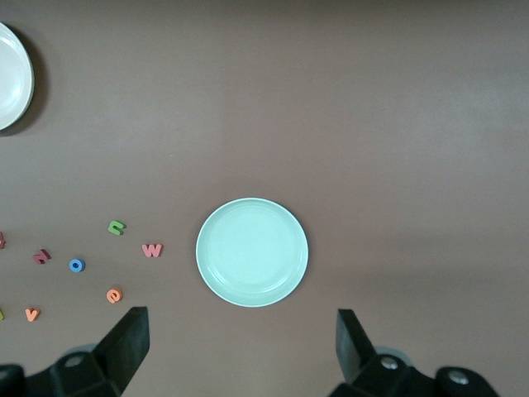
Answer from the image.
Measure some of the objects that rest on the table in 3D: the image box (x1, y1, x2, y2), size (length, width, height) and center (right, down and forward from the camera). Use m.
- turquoise plate: [196, 198, 308, 307]; [0.193, 0.192, 0.018]; [-0.022, 0.097, 0.577] m

